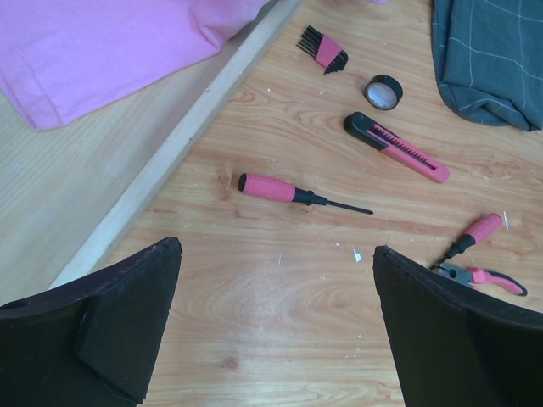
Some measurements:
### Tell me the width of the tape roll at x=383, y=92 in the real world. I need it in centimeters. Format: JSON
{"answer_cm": 4.0}

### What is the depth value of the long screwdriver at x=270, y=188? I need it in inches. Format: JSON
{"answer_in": 12.7}

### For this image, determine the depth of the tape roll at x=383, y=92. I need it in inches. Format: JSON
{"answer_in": 15.1}

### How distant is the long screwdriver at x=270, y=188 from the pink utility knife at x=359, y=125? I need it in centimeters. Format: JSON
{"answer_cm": 13.4}

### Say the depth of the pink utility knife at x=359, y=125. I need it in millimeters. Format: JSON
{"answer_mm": 374}

